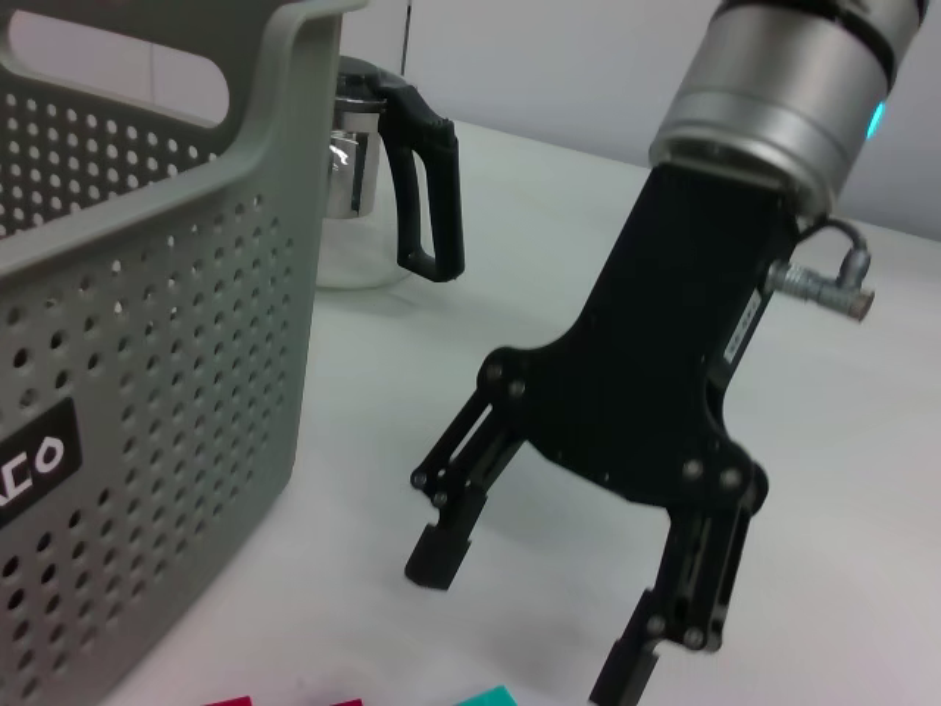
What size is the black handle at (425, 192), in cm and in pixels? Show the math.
Physical size ≈ 10.8 cm
Opposite edges: (411, 87), (438, 281)
Apparent size = √((438 − 411)² + (281 − 87)²) = 196 px
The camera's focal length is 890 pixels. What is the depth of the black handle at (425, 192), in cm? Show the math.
Depth = focal length × physical size ÷ apparent size = 890 × 10.8 ÷ 196 = 49.0 cm
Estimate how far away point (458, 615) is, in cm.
32.4
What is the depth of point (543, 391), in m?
0.260
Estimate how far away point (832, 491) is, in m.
0.428
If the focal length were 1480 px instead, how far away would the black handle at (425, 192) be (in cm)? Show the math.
Depth = focal length × physical size ÷ apparent size = 1480 × 10.8 ÷ 196 = 81.6 cm
